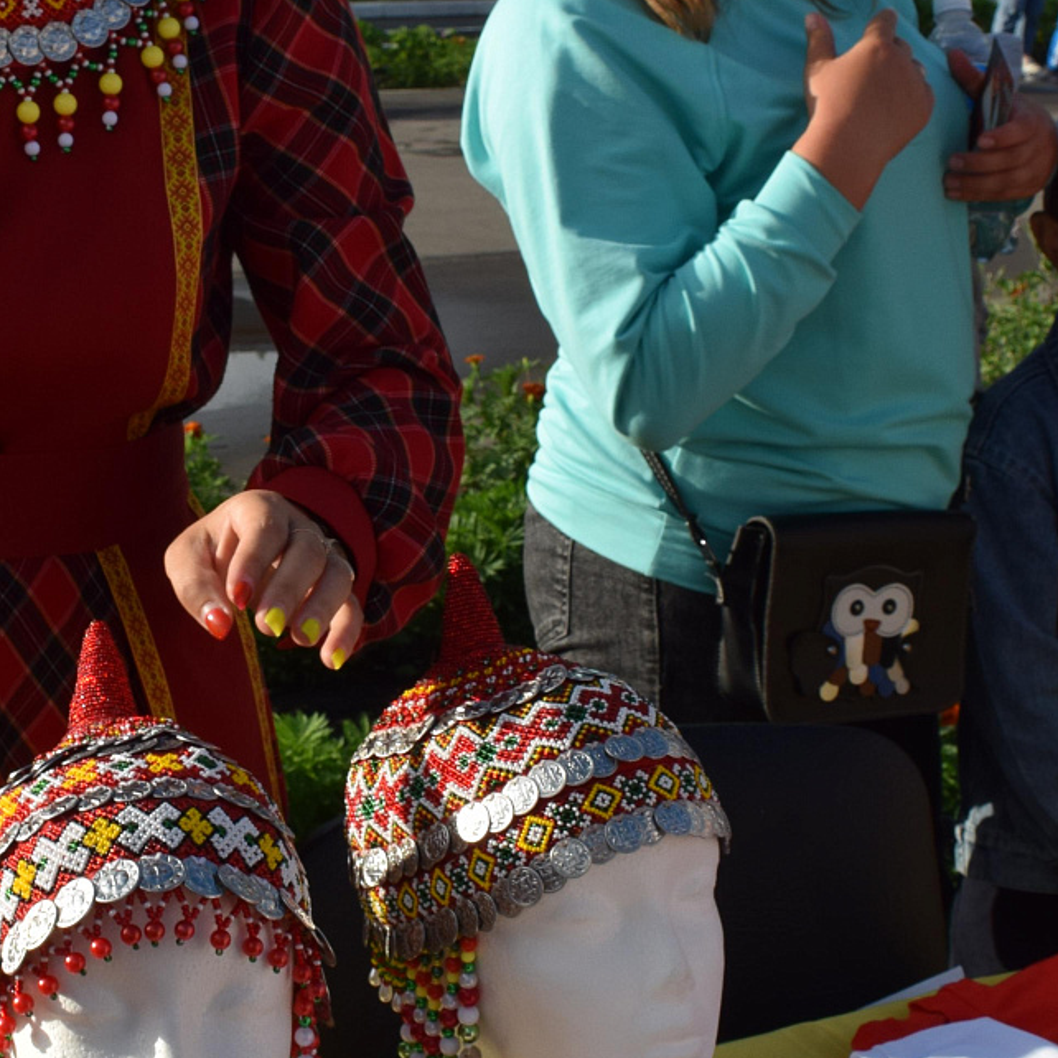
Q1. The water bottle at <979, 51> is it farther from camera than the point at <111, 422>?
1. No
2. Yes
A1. 2

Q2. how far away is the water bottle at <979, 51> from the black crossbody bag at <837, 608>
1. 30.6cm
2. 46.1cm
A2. 2

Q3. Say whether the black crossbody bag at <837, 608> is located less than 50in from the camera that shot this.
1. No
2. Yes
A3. 1

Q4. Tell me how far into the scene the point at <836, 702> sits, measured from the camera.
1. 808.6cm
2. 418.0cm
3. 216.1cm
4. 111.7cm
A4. 3

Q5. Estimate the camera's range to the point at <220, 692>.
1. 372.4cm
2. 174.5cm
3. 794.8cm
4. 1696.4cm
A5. 2

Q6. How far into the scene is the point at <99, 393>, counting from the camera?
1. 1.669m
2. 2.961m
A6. 1

